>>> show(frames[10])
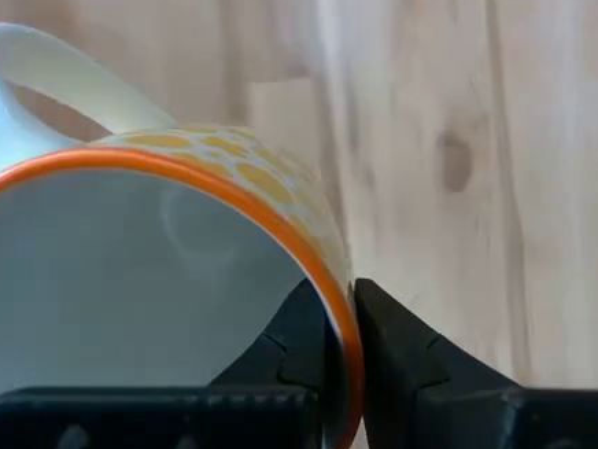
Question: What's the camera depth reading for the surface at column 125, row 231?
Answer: About 12.2 centimeters.

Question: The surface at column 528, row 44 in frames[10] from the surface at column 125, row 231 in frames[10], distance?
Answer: About 23.0 centimeters.

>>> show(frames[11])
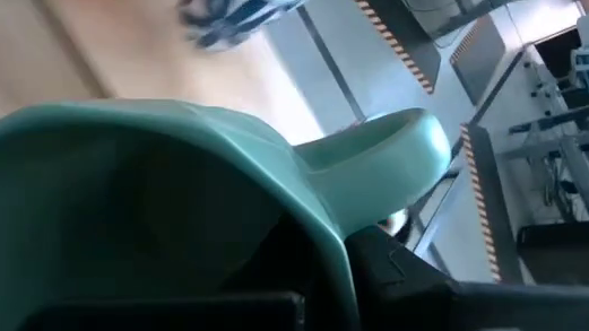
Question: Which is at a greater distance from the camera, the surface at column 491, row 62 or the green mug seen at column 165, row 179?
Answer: The surface at column 491, row 62.

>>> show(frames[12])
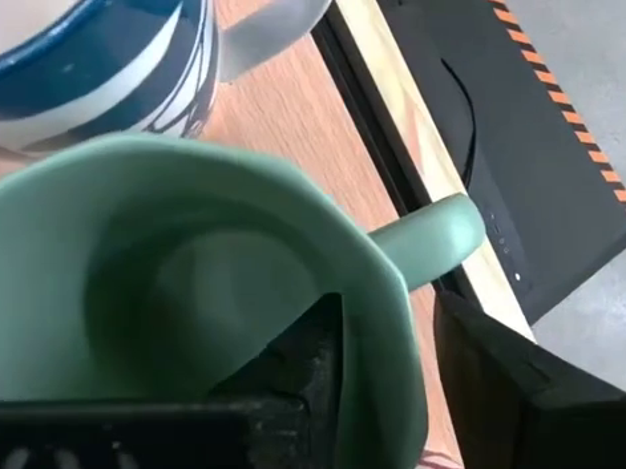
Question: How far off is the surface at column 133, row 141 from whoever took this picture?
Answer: About 8.0 centimeters.

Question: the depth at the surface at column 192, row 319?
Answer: About 13.2 centimeters.

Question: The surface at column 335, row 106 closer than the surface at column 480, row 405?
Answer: No.

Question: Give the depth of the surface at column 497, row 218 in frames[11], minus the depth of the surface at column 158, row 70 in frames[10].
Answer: 207.2 centimeters.

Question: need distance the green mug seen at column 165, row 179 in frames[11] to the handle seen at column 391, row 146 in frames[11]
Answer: About 7.4 centimeters.

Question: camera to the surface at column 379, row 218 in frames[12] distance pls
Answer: About 17.3 centimeters.

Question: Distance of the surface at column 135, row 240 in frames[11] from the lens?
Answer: About 12.6 centimeters.

